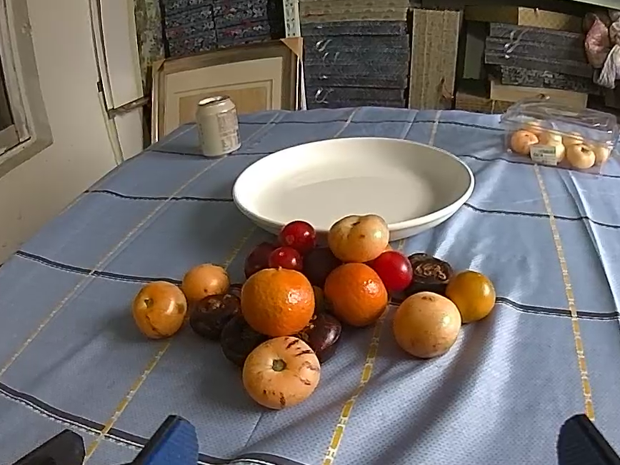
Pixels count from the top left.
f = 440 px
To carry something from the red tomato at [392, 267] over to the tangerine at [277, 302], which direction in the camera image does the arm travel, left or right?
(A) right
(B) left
(B) left
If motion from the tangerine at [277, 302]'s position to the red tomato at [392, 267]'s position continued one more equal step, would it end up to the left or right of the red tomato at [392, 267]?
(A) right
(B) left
(A) right
